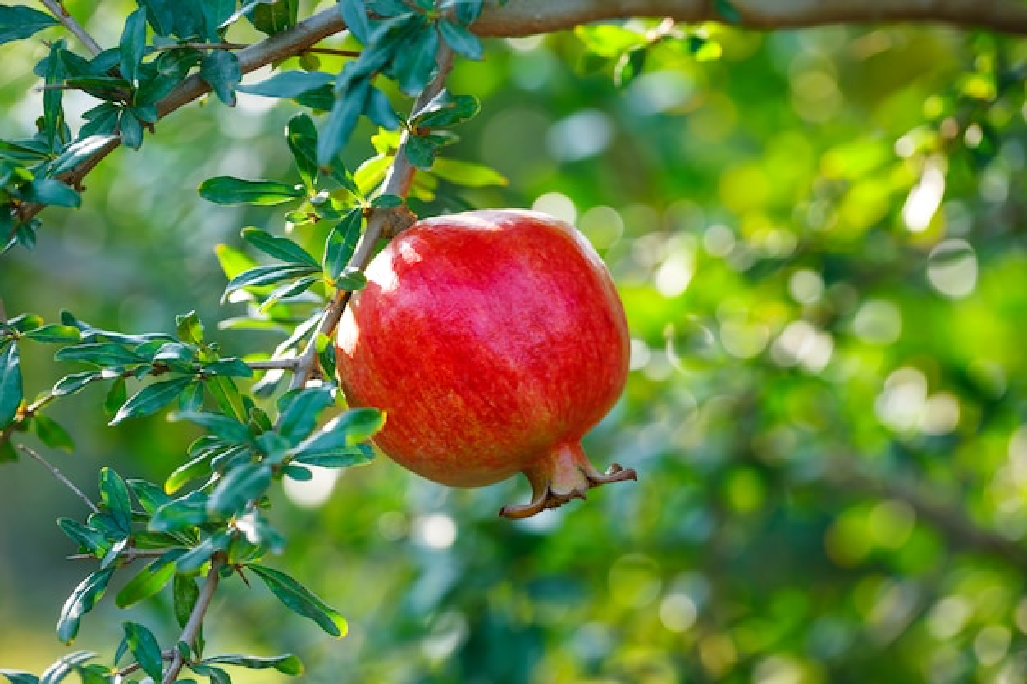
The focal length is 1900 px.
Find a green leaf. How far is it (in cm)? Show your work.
Pixel: (248, 191)
Edges: (199, 189), (304, 194)
Apparent size = √((304 - 199)² + (194 - 189)²) = 105 px
Real size ≈ 3.3 cm
Distance = focal length × real size / apparent size = 1900 × 3.3 / 105 = 59.7 cm
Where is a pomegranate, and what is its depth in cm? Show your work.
Pixel: (488, 351)
Edges: (406, 230), (583, 496)
Apparent size = √((583 - 406)² + (496 - 230)²) = 320 px
Real size ≈ 9.8 cm
Distance = focal length × real size / apparent size = 1900 × 9.8 / 320 = 58.2 cm
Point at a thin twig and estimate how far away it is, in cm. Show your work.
Pixel: (374, 227)
Edges: (296, 387), (450, 50)
Apparent size = √((450 - 296)² + (387 - 50)²) = 371 px
Real size ≈ 11.7 cm
Distance = focal length × real size / apparent size = 1900 × 11.7 / 371 = 59.9 cm
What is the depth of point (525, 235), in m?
0.59
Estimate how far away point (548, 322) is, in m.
0.58
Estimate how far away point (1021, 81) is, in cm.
74.7
